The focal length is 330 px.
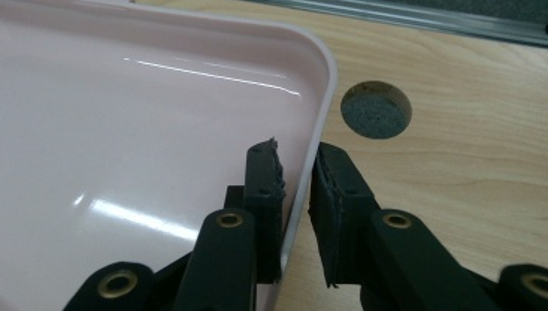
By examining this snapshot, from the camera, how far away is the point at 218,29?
137 millimetres

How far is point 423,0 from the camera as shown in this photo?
1.061m

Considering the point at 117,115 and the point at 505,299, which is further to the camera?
the point at 117,115

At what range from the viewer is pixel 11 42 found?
0.178 m

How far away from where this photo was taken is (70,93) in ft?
0.540

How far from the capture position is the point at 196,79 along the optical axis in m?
0.162

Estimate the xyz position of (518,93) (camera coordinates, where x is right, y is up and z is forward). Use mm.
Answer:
(173, 44, 231)

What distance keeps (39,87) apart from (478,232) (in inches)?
10.24

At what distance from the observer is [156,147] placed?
145 mm

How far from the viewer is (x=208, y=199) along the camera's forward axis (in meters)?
0.128

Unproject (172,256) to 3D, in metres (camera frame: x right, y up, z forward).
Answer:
(-0.036, -0.036, 0.116)

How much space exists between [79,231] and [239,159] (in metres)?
0.068

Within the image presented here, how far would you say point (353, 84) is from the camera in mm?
245

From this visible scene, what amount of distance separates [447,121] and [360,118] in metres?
0.058

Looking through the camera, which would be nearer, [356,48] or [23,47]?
[23,47]

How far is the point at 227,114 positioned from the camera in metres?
0.150

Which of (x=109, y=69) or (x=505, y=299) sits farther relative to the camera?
(x=109, y=69)

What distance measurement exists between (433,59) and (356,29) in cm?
6.5

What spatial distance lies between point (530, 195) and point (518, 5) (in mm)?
1136

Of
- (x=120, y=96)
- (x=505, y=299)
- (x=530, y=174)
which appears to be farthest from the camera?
(x=530, y=174)

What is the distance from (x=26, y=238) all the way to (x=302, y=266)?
13.8 centimetres

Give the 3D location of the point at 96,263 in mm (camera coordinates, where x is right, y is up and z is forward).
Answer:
(-65, -39, 117)

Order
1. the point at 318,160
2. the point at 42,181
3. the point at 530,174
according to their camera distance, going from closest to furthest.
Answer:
1. the point at 318,160
2. the point at 42,181
3. the point at 530,174
